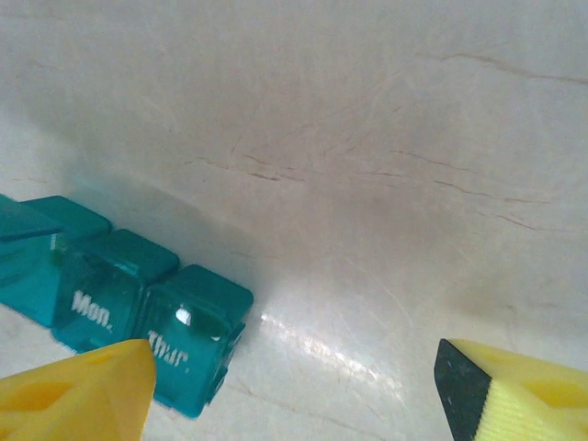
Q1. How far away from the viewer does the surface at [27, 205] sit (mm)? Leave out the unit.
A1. 119

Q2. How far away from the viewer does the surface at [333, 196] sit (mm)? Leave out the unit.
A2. 108

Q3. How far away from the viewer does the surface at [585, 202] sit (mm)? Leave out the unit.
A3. 91

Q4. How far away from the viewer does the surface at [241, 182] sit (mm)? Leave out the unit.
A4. 114

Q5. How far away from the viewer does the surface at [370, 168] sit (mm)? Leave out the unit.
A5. 103

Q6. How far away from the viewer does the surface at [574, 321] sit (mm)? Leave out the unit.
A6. 98

